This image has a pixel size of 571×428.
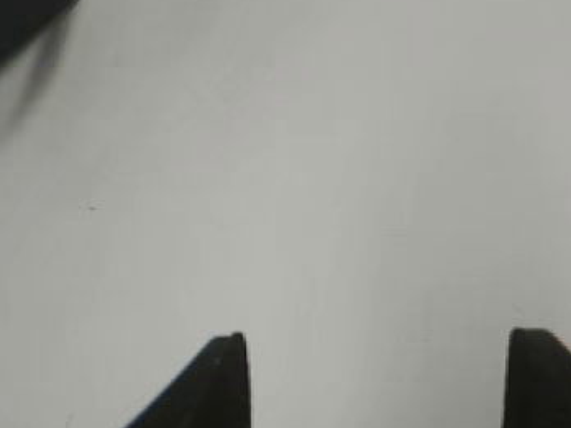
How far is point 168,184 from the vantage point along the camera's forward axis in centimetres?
43.0

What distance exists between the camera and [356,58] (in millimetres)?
469

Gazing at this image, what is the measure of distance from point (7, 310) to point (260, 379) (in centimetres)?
12.5

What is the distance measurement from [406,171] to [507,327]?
10.2 cm

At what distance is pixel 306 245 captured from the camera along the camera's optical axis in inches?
15.70

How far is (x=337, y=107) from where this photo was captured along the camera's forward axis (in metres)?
0.449

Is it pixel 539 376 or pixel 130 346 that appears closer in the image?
pixel 539 376

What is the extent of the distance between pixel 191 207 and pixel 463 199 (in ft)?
0.456

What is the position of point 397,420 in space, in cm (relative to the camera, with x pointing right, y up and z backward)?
(4.8, -8.8, -34.0)

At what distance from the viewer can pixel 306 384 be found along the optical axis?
0.356m

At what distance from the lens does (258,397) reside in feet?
1.167

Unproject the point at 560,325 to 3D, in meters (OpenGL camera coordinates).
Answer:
(0.125, -0.051, -0.355)

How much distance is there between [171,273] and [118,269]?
2.6 centimetres

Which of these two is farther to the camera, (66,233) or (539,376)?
(66,233)

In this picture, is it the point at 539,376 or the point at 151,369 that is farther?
the point at 151,369

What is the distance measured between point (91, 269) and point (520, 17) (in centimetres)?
28.5

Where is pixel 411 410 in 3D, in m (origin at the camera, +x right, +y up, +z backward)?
(0.054, -0.085, -0.342)

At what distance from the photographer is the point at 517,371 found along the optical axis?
0.343 feet

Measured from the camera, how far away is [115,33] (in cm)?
49.9

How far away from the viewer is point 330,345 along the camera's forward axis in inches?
14.39

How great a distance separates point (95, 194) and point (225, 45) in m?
0.122
